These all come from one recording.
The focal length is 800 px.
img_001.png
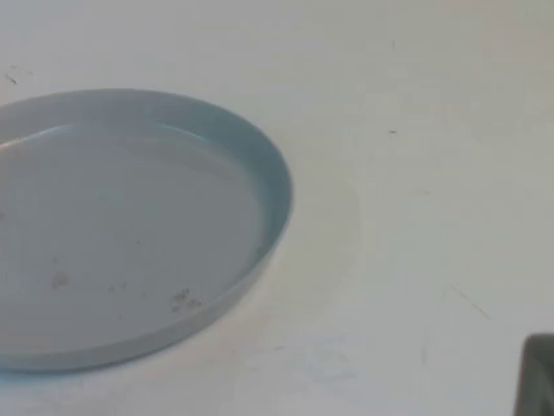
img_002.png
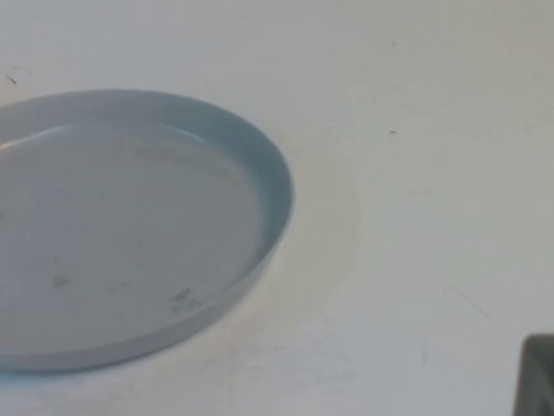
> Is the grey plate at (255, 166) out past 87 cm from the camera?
no
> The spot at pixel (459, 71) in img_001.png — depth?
around 47.2 cm
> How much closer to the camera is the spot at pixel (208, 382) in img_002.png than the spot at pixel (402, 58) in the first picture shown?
18.7 cm
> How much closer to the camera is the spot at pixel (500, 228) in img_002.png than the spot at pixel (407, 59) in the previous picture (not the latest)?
12.1 cm
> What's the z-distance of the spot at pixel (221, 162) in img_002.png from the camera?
around 39.6 cm
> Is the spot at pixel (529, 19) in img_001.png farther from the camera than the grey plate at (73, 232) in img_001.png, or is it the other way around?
the spot at pixel (529, 19) in img_001.png
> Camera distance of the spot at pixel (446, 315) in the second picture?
around 32.2 cm
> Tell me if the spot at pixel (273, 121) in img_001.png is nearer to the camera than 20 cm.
no
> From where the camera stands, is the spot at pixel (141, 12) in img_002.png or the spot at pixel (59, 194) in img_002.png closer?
the spot at pixel (59, 194) in img_002.png
